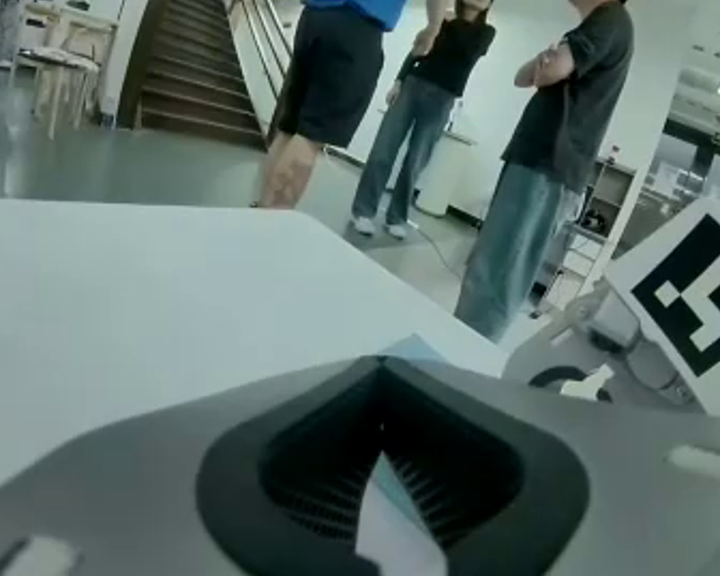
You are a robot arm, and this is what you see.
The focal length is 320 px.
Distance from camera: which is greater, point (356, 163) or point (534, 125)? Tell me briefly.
Point (356, 163) is farther.
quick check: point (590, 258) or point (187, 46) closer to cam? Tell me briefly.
point (590, 258)
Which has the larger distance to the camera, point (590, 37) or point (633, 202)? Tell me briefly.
Point (633, 202) sits farther back.
